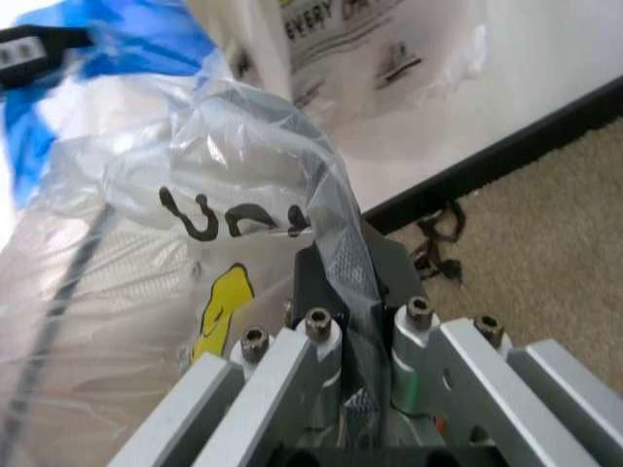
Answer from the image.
(1) What's the camera's distance to the surface at [386, 185]?
1: 0.487 metres
2: 0.255 metres
Solution: 1
(2) Given the surface at [332, 102] and the surface at [412, 202], return the one farther from the camera.
1: the surface at [332, 102]
2: the surface at [412, 202]
Solution: 2
(3) When you look at this photo, can you tell me which of the two, the surface at [477, 120] or the surface at [380, 211], is positioned farther away from the camera that took it?
1: the surface at [380, 211]
2: the surface at [477, 120]
Solution: 1
(4) Camera-to-surface at [485, 140] range?
1: 0.438 metres
2: 0.112 metres
3: 0.222 metres
Solution: 1
(5) From where this photo was taken, how far away is the surface at [582, 228]?
1: 0.213 metres
2: 0.381 metres
Solution: 2
